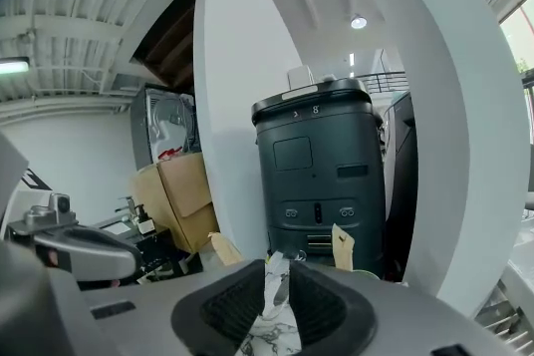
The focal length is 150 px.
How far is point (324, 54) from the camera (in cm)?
402.6
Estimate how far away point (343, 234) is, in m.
0.165
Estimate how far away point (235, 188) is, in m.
0.761
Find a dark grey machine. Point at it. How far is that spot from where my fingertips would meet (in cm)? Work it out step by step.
Where the fingertips would meet: at (267, 255), depth ≈ 10.7 cm
Dark grey machine: at (320, 178), depth ≈ 56.2 cm
Ahead = object depth - fingertip depth = 56.2 - 10.7 = 45.5 cm
Right of the fingertips ≈ 17.3 cm
Down from the fingertips ≈ -7.5 cm
Total distance = √(ahead² + right² + down²) = √(45.5² + 17.3² + (-7.5)²) = 49.3 cm
